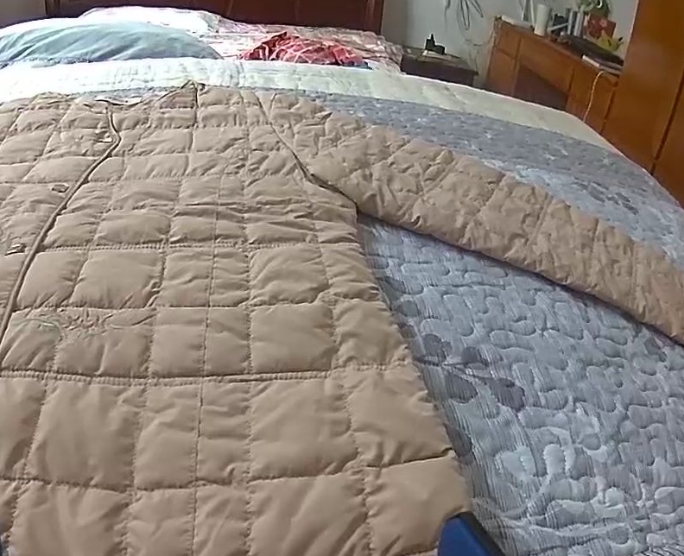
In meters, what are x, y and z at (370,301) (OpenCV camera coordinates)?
(0.019, 0.015, 0.342)

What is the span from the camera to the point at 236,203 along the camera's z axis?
1.348ft

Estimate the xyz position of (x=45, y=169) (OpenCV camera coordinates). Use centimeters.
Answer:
(-26.8, -11.2, 43.4)

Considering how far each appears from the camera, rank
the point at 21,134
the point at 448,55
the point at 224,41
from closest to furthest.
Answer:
the point at 21,134 → the point at 224,41 → the point at 448,55

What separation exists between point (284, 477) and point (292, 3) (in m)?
2.845

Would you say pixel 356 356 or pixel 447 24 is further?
pixel 447 24

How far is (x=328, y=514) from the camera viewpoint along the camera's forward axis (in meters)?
0.217

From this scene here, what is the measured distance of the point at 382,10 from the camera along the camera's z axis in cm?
269.5

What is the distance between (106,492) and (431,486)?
15.1 cm

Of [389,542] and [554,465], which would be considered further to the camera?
[554,465]

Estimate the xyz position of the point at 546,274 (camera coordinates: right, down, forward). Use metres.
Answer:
(0.175, -0.009, 0.430)

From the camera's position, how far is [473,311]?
38.3 cm

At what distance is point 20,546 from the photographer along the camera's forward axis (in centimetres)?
17.4

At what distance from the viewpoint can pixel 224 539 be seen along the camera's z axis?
0.661ft

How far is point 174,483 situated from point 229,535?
37 mm

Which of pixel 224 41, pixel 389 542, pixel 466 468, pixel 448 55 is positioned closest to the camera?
pixel 389 542

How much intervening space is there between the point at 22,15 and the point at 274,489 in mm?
3062

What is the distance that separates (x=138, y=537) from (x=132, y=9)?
271.0 centimetres

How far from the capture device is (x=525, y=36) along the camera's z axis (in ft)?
8.532

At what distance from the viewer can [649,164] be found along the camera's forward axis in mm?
1805

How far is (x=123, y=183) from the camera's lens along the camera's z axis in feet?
1.391

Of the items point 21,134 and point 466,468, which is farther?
point 21,134

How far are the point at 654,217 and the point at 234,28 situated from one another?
2311 millimetres
